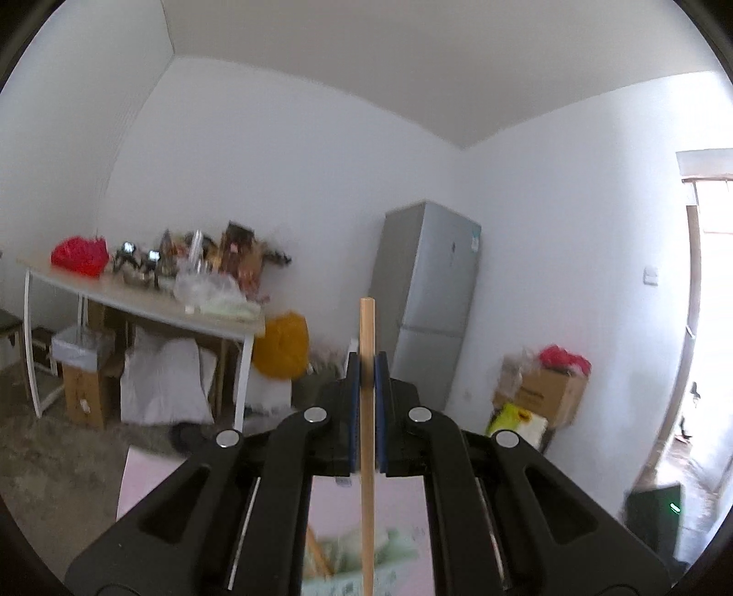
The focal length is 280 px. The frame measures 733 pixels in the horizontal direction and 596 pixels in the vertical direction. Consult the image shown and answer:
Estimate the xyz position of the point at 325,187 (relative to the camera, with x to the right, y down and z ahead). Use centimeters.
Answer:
(-35.7, -86.5, 220.7)

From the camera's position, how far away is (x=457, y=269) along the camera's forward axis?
2038mm

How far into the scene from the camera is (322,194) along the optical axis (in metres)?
2.203

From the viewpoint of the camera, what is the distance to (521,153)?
6.360 ft

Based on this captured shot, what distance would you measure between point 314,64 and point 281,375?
2.563m

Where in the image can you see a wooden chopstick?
(367, 413)

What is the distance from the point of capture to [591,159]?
1326 millimetres

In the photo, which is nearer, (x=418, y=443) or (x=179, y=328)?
(x=418, y=443)

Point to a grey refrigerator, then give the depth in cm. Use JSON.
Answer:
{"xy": [430, 297], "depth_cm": 195.7}

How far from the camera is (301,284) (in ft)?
7.143

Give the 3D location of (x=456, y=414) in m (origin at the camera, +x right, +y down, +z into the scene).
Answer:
(0.717, 0.989, 2.065)

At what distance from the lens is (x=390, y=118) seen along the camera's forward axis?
2.413 meters

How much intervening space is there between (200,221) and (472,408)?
2532 millimetres

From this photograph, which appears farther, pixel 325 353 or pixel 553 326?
pixel 325 353

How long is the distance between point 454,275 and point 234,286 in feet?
5.109

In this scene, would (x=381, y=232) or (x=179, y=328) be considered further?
(x=381, y=232)

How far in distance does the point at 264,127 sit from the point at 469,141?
2066 mm

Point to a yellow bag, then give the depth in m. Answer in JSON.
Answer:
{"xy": [279, 343], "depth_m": 1.660}

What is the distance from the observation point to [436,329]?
2004 millimetres

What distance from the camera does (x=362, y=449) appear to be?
109 millimetres

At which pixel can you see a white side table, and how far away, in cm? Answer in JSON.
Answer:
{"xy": [151, 307], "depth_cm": 72.7}
